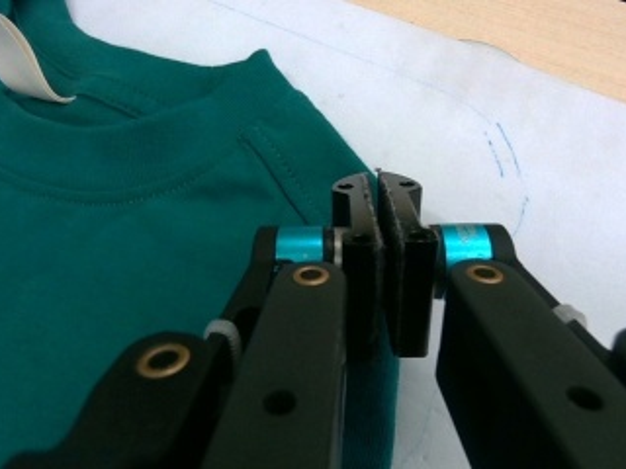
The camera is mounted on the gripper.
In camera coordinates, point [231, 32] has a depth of 6.4 inches.
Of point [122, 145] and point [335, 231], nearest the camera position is point [335, 231].
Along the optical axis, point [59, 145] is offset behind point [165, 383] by 2.8 inches.
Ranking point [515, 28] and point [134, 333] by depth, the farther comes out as point [515, 28].
